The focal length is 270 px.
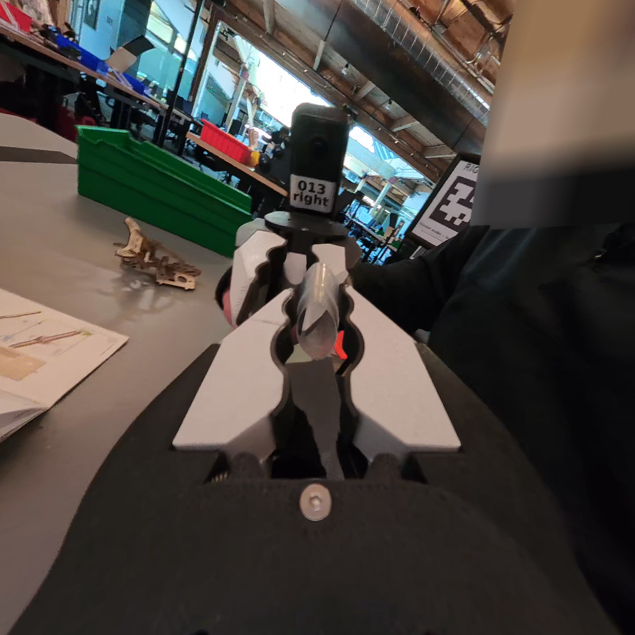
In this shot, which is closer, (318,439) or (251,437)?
(251,437)

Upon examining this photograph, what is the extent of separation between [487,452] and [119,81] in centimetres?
406.3

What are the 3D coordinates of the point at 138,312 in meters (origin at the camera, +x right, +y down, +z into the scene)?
(-0.199, -0.006, 0.296)

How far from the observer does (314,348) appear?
131 millimetres

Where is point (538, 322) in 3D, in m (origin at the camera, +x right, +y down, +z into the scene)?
(0.199, 0.004, 0.240)

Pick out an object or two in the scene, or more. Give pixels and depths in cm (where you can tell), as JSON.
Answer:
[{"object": "partly built wooden model", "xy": [154, 261], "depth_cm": 36.2}, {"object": "grey table", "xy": [86, 240], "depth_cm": 35.2}, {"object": "rolled clear plastic bag", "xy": [317, 316]}]

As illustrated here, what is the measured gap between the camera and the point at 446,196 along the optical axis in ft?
2.953

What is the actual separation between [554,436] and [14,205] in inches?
24.60

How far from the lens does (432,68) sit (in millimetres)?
3151

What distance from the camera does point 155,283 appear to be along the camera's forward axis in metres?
0.357

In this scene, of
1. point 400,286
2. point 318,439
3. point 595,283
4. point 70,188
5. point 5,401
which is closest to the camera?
point 5,401

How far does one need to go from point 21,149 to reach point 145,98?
3.400 m

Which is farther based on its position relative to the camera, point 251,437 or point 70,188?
point 70,188

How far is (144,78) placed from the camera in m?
4.414

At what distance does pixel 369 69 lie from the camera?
3517mm

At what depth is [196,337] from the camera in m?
0.312

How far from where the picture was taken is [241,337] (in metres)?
0.097

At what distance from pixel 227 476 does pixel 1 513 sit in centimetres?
16.5
